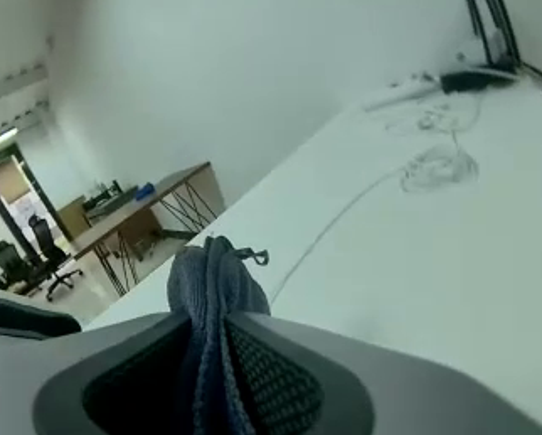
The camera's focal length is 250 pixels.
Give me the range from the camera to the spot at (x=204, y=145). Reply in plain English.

It's 1.50 m away.

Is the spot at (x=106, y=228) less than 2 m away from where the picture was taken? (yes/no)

Yes

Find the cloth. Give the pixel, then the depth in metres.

(x=214, y=331), 0.10 m

